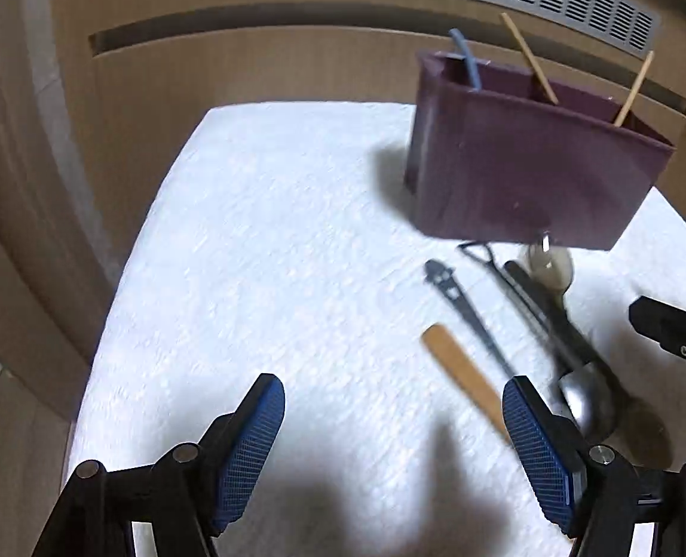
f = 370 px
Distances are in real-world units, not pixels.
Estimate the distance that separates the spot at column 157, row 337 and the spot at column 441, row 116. about 0.193 m
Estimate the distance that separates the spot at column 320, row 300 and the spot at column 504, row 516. about 0.143 m
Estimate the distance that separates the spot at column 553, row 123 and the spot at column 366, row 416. about 0.183 m
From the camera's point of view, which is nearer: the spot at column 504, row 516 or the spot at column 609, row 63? the spot at column 504, row 516
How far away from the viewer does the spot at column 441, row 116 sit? about 0.180 m
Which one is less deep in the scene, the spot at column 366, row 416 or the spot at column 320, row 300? the spot at column 366, row 416
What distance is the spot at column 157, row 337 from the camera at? about 0.179 m
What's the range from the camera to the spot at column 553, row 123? about 0.167 m
